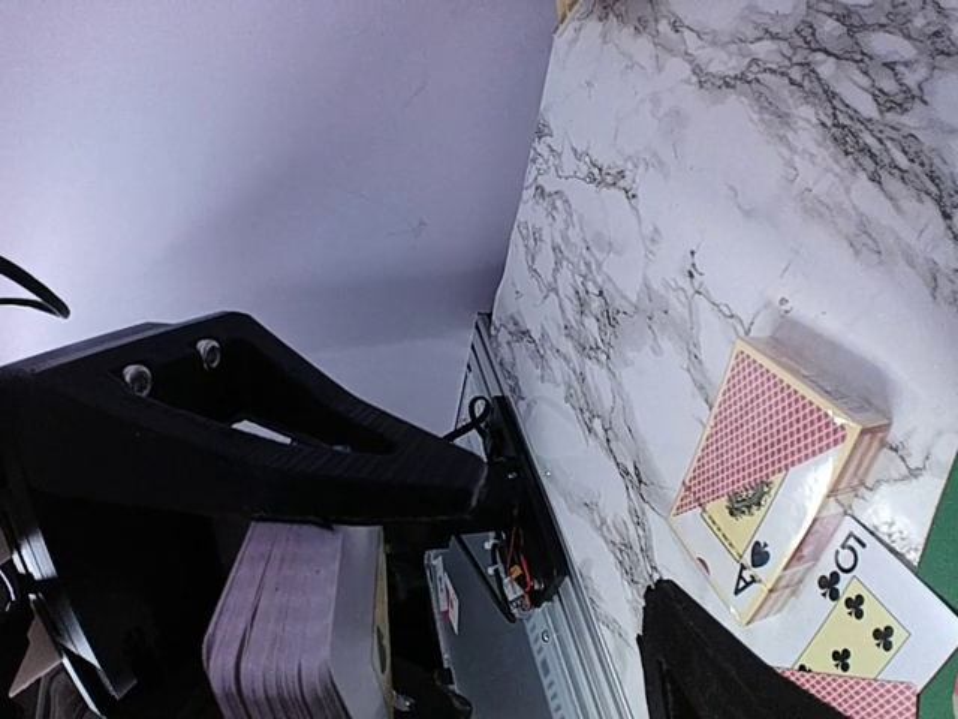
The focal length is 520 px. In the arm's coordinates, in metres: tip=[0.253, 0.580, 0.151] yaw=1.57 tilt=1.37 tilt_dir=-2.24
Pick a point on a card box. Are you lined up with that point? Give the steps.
Card box: at (789, 442)
Spot straight below the gripper: (472, 616)
Gap right in the picture ≈ -0.019 m (as if seen from straight overhead; perspective puts the point's pixel right of the landing spot)
Gap up in the picture ≈ 0.032 m
Picture right, in the arm's axes = (cos(yaw), sin(yaw)) = (cos(1.57), sin(1.57)) = (0.001, 1.000)
Picture up, in the arm's axes = (-sin(yaw), cos(yaw)) = (-1.000, 0.001)
Move = gap right · picture right + gap up · picture up = -0.019 · (0.001, 1.000) + 0.032 · (-1.000, 0.001) = (-0.032, -0.019) m
Goal = tip + move = (0.253, 0.580) + (-0.032, -0.019) = (0.221, 0.561) m
Distance to move = √((-0.032)² + (-0.019)²) = 0.037 m
Lined up (within 0.02 m)? 0.037 ≥ 0.02, so no
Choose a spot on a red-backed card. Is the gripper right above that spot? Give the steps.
Red-backed card: at (856, 697)
Spot straight below the gripper: (472, 616)
Gap right in the picture ≈ 0.002 m
Gap up in the picture ≈ -0.061 m
Picture right, in the arm's axes = (cos(yaw), sin(yaw)) = (cos(1.57), sin(1.57)) = (0.001, 1.000)
Picture up, in the arm's axes = (-sin(yaw), cos(yaw)) = (-1.000, 0.001)
Move = gap right · picture right + gap up · picture up = 0.002 · (0.001, 1.000) + (-0.061) · (-1.000, 0.001) = (0.061, 0.002) m
Goal = tip + move = (0.253, 0.580) + (0.061, 0.002) = (0.314, 0.582) m
Distance to move = √(0.061² + 0.002²) = 0.061 m
Lined up (within 0.02 m)? 0.061 ≥ 0.02, so no
